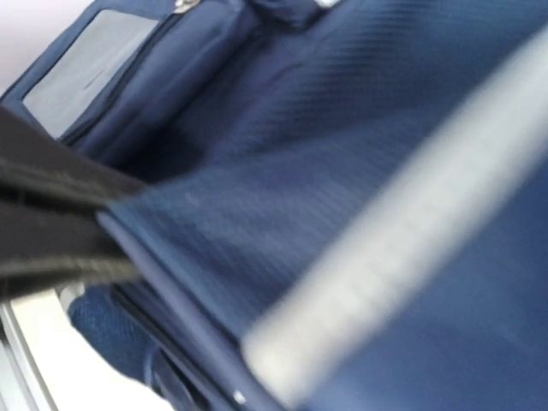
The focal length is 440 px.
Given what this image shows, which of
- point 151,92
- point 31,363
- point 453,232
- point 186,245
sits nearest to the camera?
point 453,232

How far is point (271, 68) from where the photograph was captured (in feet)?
0.497

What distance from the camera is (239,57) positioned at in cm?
15.8

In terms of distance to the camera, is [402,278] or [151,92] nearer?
[402,278]

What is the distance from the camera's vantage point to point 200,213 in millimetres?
94

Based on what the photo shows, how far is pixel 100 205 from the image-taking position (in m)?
0.105

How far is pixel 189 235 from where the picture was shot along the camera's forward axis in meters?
0.091

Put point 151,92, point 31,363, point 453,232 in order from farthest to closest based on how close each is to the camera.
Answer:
point 31,363 → point 151,92 → point 453,232

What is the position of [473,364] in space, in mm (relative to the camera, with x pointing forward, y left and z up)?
(51, -26, -20)

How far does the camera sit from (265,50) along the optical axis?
0.156 metres

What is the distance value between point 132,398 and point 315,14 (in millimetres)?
268

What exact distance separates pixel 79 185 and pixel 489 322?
0.302 ft

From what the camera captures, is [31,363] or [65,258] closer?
[65,258]

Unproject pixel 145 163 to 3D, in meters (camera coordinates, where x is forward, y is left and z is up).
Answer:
(0.158, 0.046, 0.016)

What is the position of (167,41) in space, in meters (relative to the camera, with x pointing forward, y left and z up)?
(0.162, 0.040, 0.064)

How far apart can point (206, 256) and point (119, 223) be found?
1.15 inches

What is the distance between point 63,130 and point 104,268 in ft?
0.276

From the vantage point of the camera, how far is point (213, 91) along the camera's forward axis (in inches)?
6.13

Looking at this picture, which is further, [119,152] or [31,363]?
[31,363]

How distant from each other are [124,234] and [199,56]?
0.082m

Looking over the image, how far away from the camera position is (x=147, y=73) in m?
0.156

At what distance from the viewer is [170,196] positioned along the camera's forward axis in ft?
0.329

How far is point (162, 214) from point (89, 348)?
0.267m
